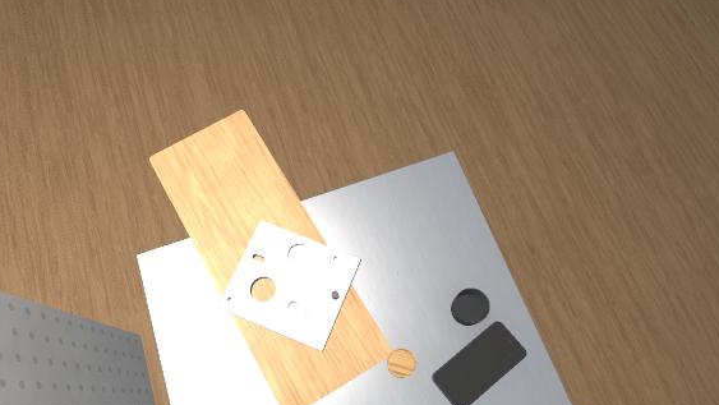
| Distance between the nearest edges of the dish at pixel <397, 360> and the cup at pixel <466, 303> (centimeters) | 9.9 |
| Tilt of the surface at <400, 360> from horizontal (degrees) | 0 |
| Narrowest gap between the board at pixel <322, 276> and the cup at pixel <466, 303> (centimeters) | 18.1 |
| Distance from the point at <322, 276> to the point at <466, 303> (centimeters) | 26.6 |
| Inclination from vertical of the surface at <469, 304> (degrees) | 89 |
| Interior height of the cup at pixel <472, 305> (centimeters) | 4.0 |
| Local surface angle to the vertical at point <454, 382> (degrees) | 90 |
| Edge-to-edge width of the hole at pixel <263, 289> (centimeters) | 4.7 |
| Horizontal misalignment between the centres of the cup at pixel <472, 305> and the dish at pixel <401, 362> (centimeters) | 15.4 |
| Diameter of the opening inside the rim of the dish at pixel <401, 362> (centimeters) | 4.5 |
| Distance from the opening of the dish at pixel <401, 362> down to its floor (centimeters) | 0.9 |
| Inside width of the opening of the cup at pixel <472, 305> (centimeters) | 5.7 |
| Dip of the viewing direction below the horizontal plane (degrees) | 67 |
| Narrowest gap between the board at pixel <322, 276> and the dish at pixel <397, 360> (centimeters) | 11.0 |
